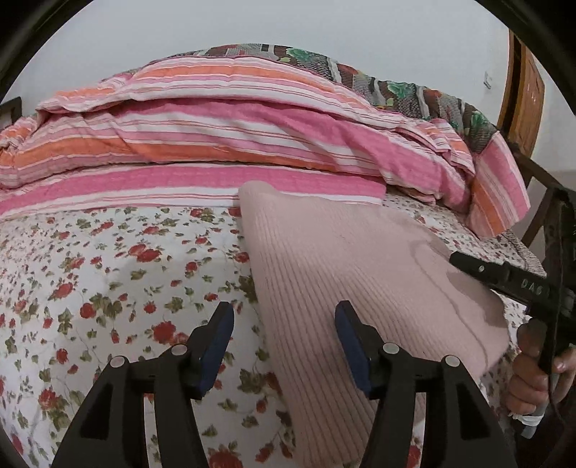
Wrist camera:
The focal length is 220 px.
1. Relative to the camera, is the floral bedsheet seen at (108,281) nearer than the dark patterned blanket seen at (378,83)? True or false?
true
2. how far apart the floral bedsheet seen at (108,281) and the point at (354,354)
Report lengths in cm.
Just about 20.7 cm.
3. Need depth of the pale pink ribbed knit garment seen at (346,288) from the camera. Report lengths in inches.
Depth: 5.6 in.
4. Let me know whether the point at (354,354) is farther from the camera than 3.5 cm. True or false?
true
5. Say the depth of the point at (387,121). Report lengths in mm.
Estimated at 351 mm.
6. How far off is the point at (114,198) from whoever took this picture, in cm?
I'd say 25.2 cm.
